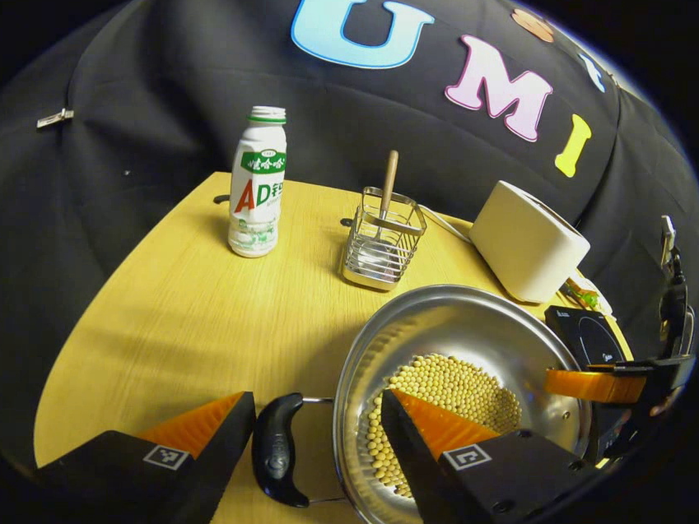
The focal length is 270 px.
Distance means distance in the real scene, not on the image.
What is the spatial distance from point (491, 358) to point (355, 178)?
1.741 feet

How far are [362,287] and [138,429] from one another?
11.49 inches

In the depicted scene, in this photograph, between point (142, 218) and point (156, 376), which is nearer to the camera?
point (156, 376)

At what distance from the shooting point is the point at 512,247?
15.92 inches

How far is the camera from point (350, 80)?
1.507 feet

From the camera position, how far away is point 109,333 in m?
0.153

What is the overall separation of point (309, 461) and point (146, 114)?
0.717 metres

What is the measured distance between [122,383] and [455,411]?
29.5cm

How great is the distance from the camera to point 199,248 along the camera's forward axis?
287mm

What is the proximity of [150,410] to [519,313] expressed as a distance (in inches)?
14.17

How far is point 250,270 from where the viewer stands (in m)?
0.286

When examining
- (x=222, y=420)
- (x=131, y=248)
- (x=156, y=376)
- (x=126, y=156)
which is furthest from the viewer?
(x=131, y=248)

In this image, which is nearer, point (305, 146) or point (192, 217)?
point (192, 217)

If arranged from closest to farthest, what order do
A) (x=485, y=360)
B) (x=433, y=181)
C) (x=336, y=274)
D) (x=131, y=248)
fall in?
(x=485, y=360), (x=336, y=274), (x=131, y=248), (x=433, y=181)

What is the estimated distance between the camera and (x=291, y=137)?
52.3 centimetres

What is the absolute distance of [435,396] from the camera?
8.26 inches

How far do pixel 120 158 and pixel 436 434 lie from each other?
72.8 centimetres

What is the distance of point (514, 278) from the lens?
0.389 m

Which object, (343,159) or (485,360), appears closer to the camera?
(485,360)

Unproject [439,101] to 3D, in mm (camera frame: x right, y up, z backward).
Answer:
(238, 454, -516)

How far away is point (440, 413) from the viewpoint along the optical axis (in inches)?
4.40

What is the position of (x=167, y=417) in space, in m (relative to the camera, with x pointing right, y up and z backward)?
(-0.128, -0.128, -0.124)

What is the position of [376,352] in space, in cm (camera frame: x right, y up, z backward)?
(2.4, -8.3, -20.2)
